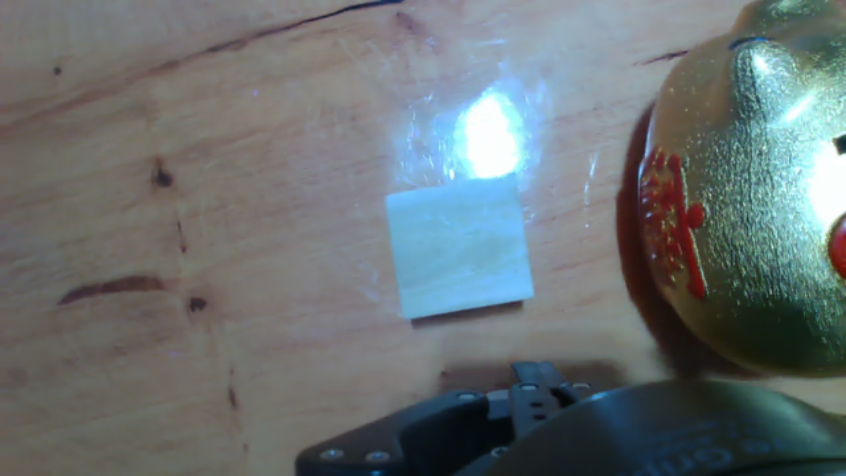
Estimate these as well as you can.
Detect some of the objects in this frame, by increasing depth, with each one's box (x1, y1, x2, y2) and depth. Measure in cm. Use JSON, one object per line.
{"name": "gold piggy bank", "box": [638, 0, 846, 376], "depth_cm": 21.8}
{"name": "pale wooden square block", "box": [386, 175, 534, 319], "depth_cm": 26.8}

